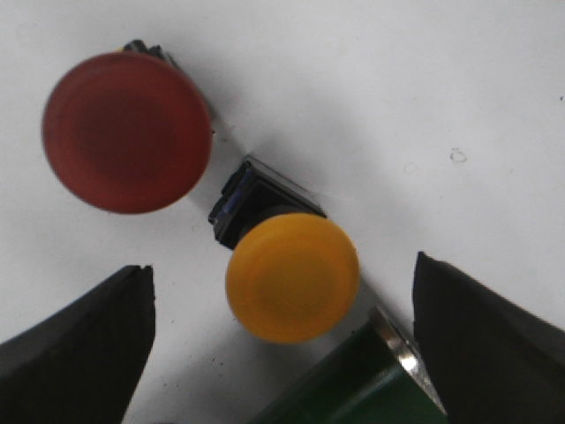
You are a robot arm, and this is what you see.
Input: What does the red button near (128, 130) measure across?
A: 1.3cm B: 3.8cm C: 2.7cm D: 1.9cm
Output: B
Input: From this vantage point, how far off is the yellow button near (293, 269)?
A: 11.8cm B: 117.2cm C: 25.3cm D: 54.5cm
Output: A
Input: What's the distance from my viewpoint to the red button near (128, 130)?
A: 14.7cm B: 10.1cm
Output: B
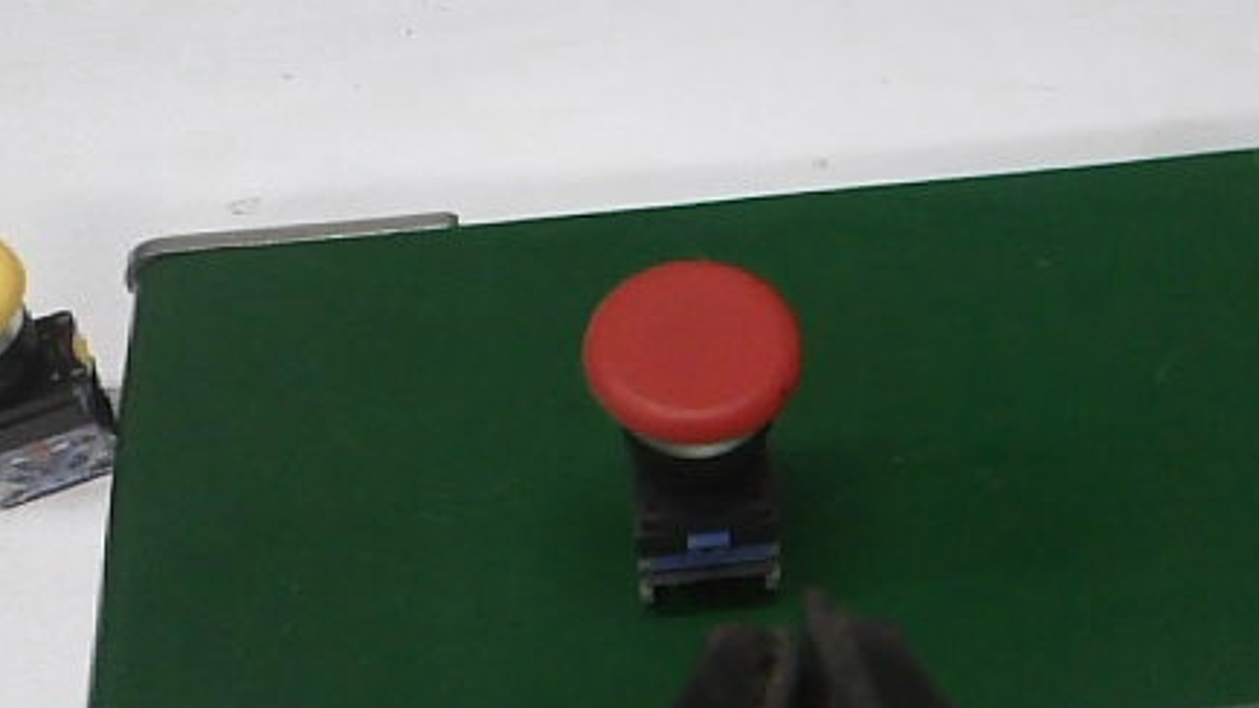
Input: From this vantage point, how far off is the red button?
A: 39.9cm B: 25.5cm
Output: B
